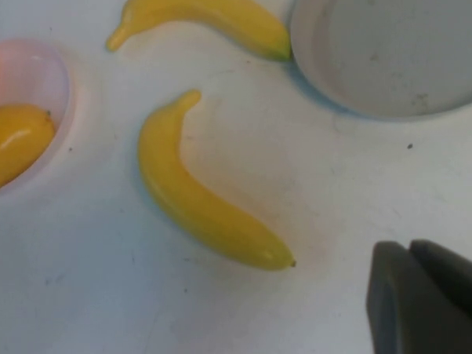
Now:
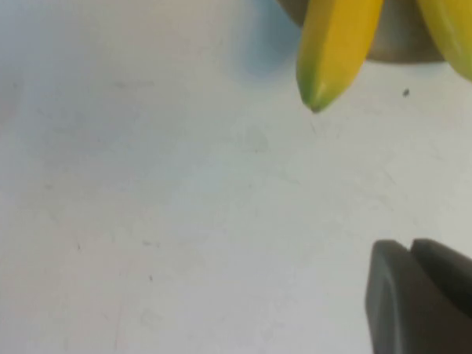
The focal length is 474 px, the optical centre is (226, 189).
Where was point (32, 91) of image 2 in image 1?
[139, 126]
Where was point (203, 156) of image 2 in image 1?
[255, 174]
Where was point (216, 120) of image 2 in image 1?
[269, 148]
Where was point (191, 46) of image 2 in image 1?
[258, 98]
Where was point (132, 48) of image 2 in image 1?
[215, 99]
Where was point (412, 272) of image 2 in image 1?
on the gripper
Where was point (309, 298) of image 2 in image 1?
[333, 296]
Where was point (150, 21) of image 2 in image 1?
[231, 82]
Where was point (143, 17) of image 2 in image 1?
[226, 79]
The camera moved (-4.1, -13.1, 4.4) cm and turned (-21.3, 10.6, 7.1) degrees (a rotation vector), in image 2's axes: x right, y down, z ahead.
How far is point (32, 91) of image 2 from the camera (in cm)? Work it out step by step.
In image 1: (139, 126)
Lens distortion: small
With the camera's turn undone = (139, 126) rotated by (21.3, -10.6, -7.1) degrees = (4, -62)
Shift in y = -62 - 91 = -153 px
Pixels from centre = -62 - 189 = -251 px
Depth = (focal length · move down - pixels from centre · move ahead) / shift = (474 · (-13.1) - (-251) · 4.4) / (-153) = (-6209.4 - (-1104.4)) / (-153) = -5105 / (-153) = 33.4 cm
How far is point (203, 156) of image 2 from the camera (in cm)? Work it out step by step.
In image 1: (255, 174)
Lens distortion: small
With the camera's turn undone = (255, 174) rotated by (21.3, -10.6, -7.1) degrees = (151, -12)
Shift in y = -12 - 156 = -168 px
Pixels from centre = -12 - 189 = -201 px
Depth = (focal length · move down - pixels from centre · move ahead) / shift = (474 · (-13.1) - (-201) · 4.4) / (-168) = (-6209.4 - (-884.4)) / (-168) = -5325 / (-168) = 31.7 cm
